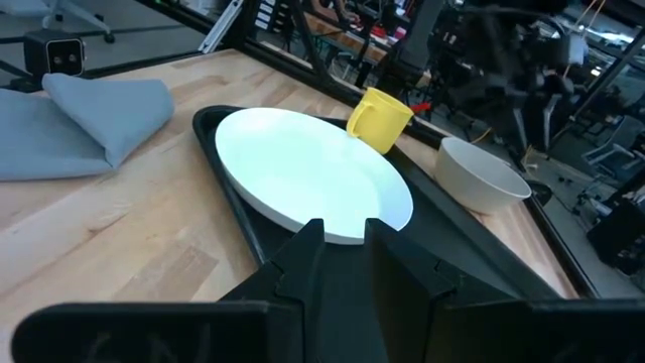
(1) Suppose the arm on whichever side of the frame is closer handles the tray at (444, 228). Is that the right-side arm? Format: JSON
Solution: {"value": "yes"}
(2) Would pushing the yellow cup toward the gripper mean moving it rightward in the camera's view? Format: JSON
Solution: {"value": "no"}
